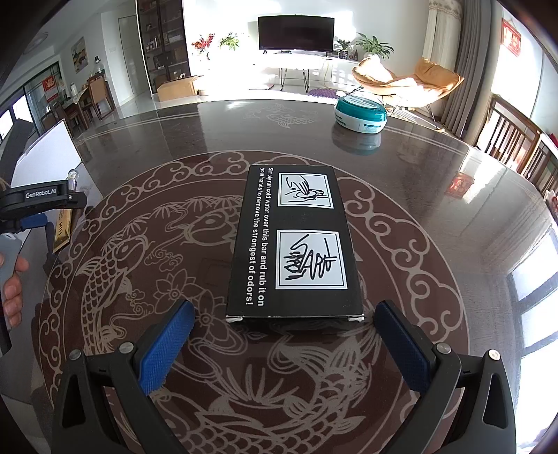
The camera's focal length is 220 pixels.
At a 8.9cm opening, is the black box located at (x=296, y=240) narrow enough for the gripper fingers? yes
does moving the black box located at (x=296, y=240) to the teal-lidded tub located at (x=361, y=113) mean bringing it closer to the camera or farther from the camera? farther
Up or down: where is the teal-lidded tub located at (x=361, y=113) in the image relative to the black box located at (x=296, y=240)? up
